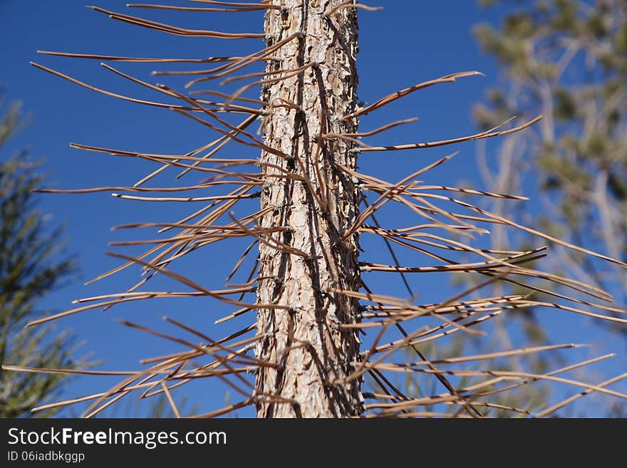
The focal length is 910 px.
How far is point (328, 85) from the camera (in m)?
0.446
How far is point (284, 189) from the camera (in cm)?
43.4
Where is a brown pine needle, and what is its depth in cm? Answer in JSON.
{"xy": [452, 141], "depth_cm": 44.3}
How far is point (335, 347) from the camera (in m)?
0.410
